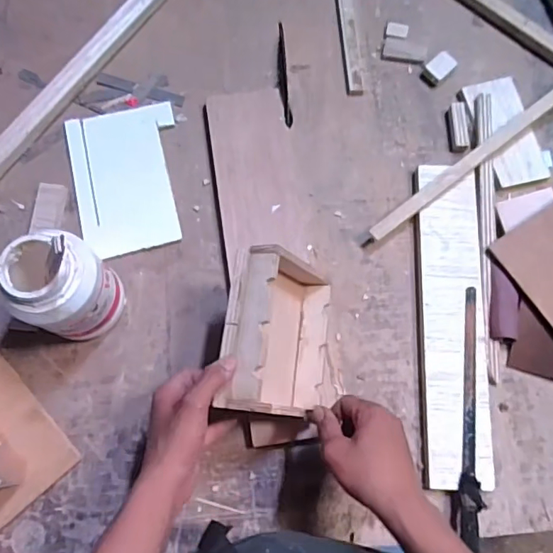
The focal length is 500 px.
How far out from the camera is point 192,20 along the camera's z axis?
0.726 metres

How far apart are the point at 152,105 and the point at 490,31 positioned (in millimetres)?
520

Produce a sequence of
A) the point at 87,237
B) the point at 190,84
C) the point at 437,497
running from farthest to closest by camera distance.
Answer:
the point at 190,84, the point at 87,237, the point at 437,497

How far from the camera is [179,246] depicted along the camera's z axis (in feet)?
2.127

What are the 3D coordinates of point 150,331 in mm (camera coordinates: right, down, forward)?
(-155, 68, 618)

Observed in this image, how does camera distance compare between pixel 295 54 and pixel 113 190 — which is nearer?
pixel 113 190

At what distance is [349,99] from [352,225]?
192 millimetres

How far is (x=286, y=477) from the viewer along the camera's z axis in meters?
0.581

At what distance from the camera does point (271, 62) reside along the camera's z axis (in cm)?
72.7

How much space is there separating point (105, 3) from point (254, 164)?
352 mm

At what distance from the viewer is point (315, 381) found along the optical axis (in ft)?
1.895

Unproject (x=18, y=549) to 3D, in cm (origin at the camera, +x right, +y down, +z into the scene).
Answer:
(-28.5, 30.2, 55.3)

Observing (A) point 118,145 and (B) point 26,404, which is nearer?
(B) point 26,404

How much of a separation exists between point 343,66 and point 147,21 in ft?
0.948

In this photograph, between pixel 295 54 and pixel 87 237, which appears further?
pixel 295 54

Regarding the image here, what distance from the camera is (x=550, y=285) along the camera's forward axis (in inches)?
24.47

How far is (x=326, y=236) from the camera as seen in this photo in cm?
65.9

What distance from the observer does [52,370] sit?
0.600 m

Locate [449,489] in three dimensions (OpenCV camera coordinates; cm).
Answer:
(19.5, 24.0, 56.4)

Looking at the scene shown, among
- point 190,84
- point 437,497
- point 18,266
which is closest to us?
point 18,266

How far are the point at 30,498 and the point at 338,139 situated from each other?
0.586 meters

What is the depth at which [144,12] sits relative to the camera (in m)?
0.718

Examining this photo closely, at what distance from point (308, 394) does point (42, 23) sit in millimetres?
644
